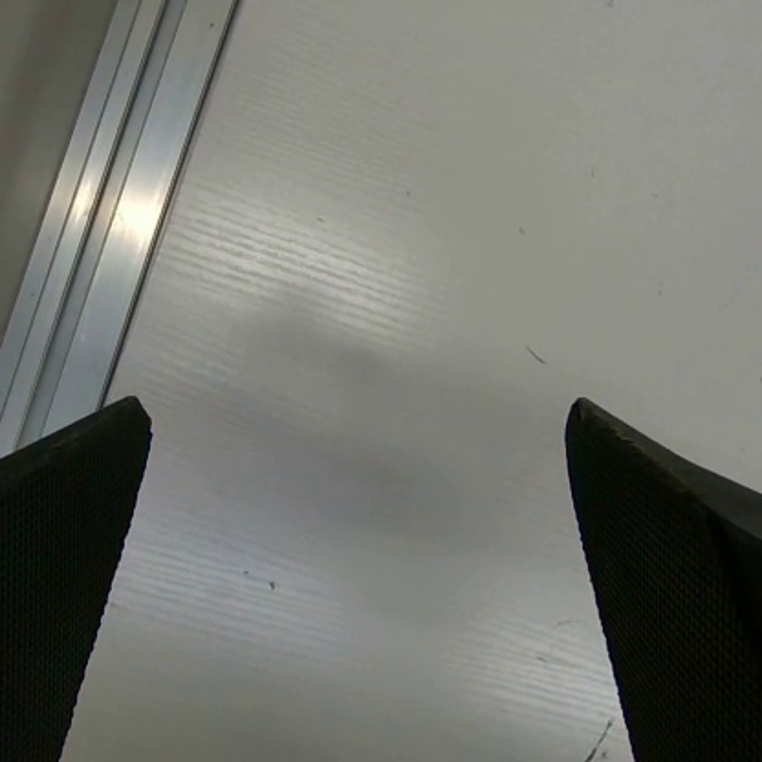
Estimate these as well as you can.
### To get my fingers lined up with the metal rail at pixel (127, 195), which way and how far do I move sideways?
a) left by 4.1 in
b) right by 4.1 in
a

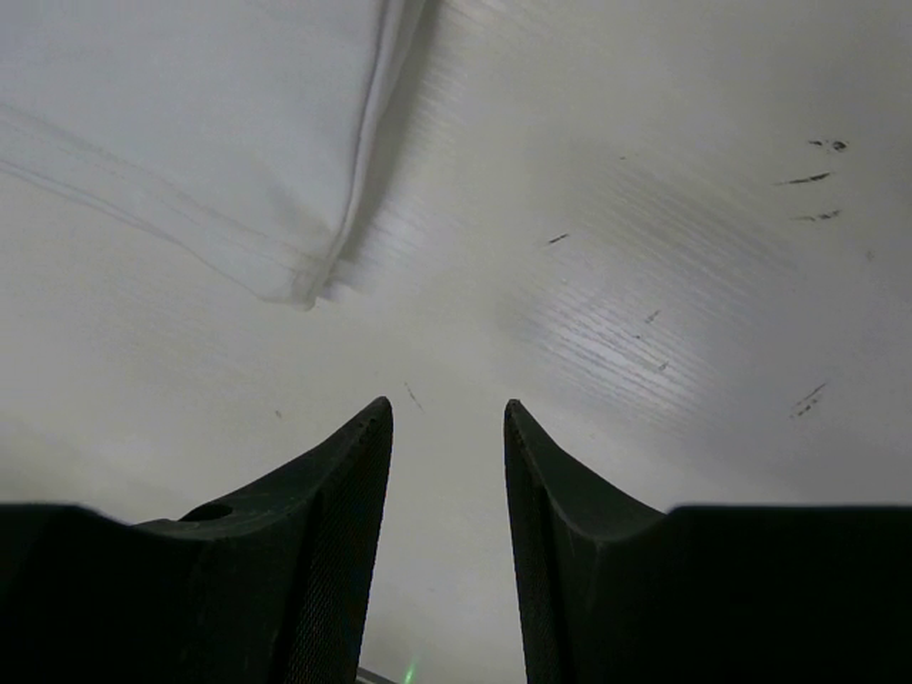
### To get my fingers lined up with the clothing at pixel (185, 128), which way and how far do I move sideways?
a) right by 3.8 in
b) left by 3.8 in
b

